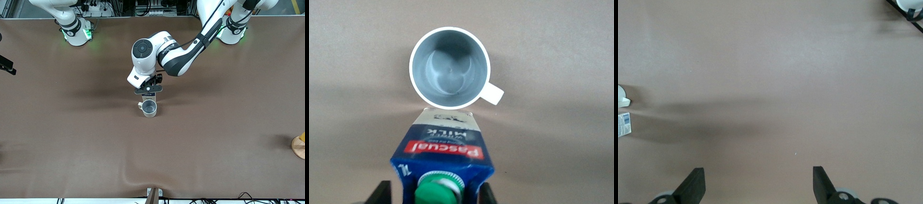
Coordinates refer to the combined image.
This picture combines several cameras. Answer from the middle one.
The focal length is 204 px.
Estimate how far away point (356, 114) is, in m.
0.318
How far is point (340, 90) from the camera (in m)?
0.310
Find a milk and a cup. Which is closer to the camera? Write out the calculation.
Milk: pixel (440, 160), depth ≈ 13.5 cm
Cup: pixel (450, 68), depth ≈ 29.5 cm
Comparison: 13.5 < 29.5
Closer: milk
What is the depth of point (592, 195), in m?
0.337
